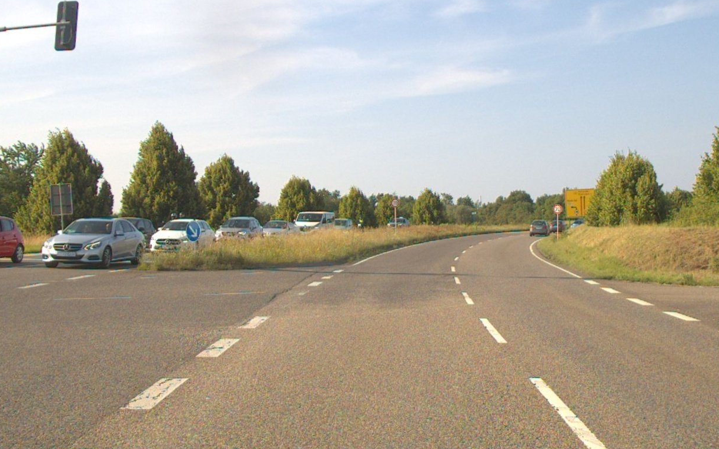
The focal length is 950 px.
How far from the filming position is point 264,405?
25.9 feet

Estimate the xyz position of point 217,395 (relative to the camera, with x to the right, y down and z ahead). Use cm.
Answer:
(-123, 141, 829)

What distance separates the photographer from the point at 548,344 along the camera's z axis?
12120mm

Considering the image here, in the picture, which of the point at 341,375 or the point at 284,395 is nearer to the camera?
the point at 284,395

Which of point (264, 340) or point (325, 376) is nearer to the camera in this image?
point (325, 376)

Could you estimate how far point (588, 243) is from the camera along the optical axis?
44308 mm

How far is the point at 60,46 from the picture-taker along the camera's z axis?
2817 centimetres

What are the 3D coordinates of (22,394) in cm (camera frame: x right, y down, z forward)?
(-291, 139, 832)

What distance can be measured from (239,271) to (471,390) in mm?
19260

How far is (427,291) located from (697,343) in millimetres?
9298

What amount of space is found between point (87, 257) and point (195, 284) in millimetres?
6953

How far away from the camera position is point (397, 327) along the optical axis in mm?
13825

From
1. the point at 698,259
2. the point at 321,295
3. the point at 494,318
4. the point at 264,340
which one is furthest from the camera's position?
the point at 698,259

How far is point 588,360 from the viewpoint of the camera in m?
10.7

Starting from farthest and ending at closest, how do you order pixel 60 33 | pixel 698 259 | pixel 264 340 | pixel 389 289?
pixel 698 259, pixel 60 33, pixel 389 289, pixel 264 340

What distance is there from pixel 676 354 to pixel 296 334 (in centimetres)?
488

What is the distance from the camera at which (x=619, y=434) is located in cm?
701

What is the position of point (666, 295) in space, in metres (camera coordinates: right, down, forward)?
(6.75, 1.49, 20.56)

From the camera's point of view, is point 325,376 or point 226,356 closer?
point 325,376

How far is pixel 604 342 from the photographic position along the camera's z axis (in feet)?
40.8

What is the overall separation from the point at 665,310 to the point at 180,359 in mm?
10171

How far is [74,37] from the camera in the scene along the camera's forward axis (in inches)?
1111

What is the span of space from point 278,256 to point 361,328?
16803 millimetres
